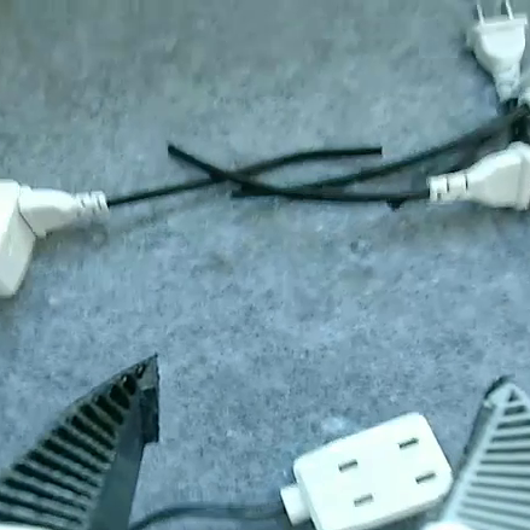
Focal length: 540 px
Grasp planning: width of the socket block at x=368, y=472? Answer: 3.0 cm
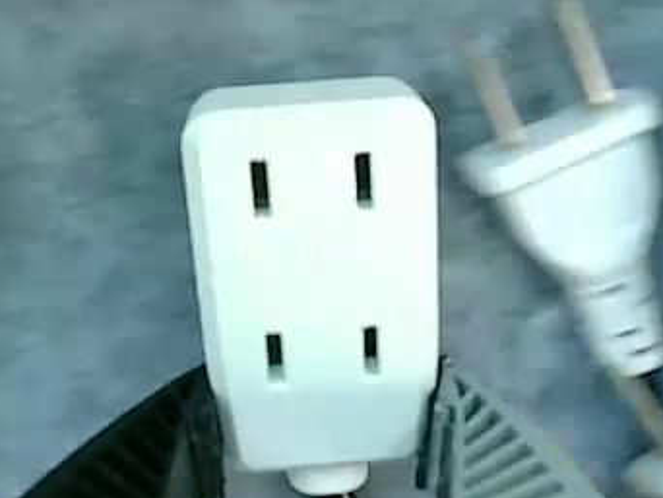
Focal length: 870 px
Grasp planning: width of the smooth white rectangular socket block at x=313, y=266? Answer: 3.2 cm
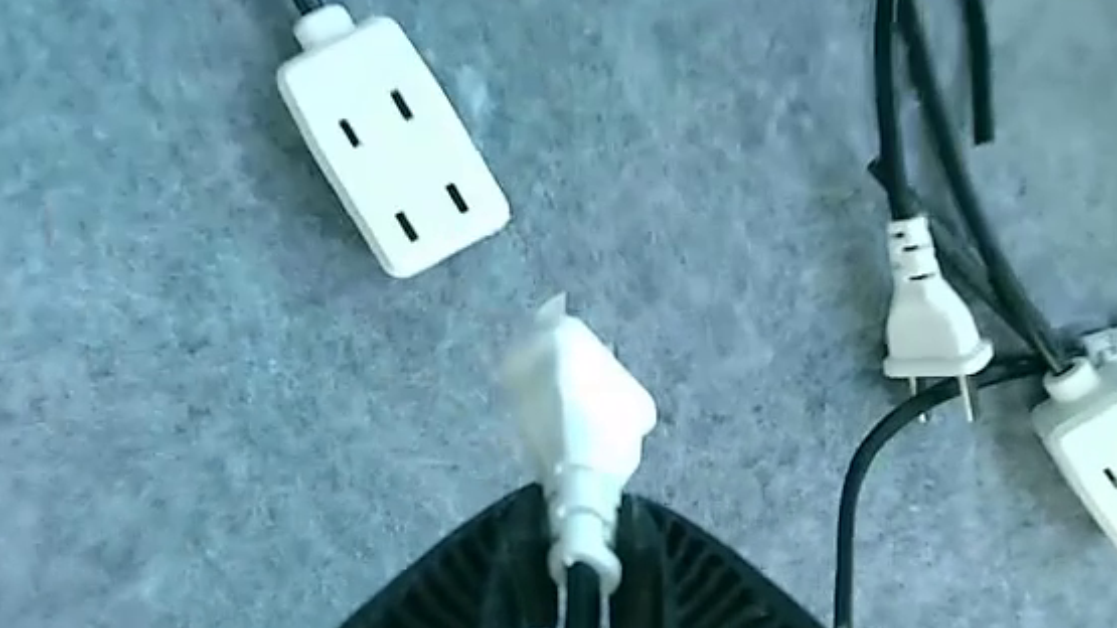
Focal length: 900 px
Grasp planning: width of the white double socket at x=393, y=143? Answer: 2.9 cm
